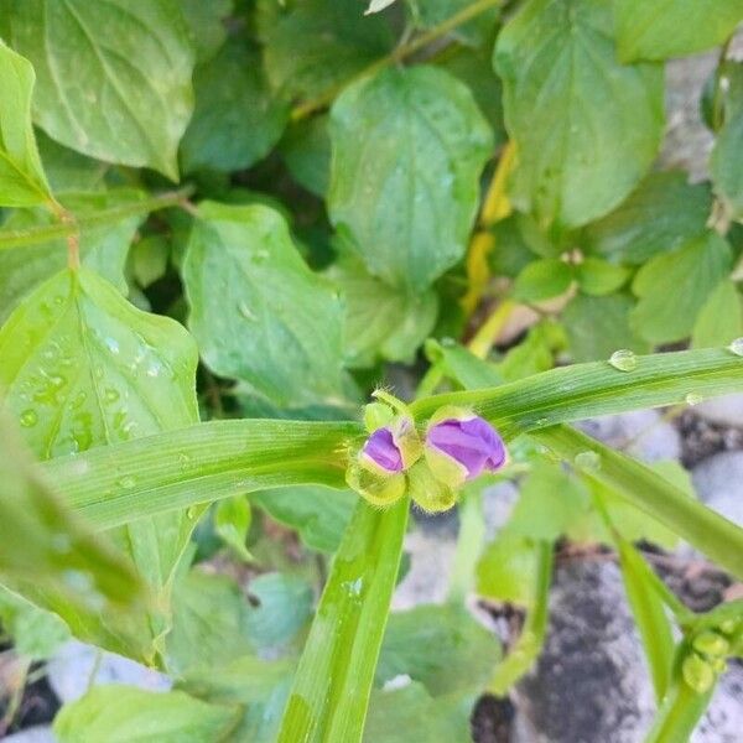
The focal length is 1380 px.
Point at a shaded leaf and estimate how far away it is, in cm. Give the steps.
Pixel: (408, 171)
Endpoints: (405, 287), (408, 69)
Span in pixels = sqrt((408 - 405)**2 + (287 - 69)**2) = 218 px
Physical span ~ 5.6 cm
Distance from the camera = focal length * physical span / span in pixels = 1380 * 5.6 / 218 = 35.4 cm
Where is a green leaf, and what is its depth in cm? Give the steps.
Pixel: (202, 467)
Endpoints: (61, 489), (360, 440)
Span in pixels = sqrt((360 - 61)**2 + (489 - 440)**2) = 303 px
Physical span ~ 5.1 cm
Distance from the camera = focal length * physical span / span in pixels = 1380 * 5.1 / 303 = 23.2 cm
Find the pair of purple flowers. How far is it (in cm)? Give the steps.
Pixel: (425, 458)
Endpoints: (347, 476), (502, 441)
Span in pixels = sqrt((502 - 347)**2 + (476 - 441)**2) = 159 px
Physical span ~ 2.7 cm
Distance from the camera = focal length * physical span / span in pixels = 1380 * 2.7 / 159 = 23.4 cm
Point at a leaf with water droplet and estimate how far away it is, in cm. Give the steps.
Pixel: (263, 306)
Endpoints: (203, 204), (315, 400)
Span in pixels = sqrt((315 - 203)**2 + (400 - 204)**2) = 226 px
Physical span ~ 5.4 cm
Distance from the camera = focal length * physical span / span in pixels = 1380 * 5.4 / 226 = 33.0 cm
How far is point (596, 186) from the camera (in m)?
0.34
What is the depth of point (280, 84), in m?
0.38
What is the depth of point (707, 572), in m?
0.42
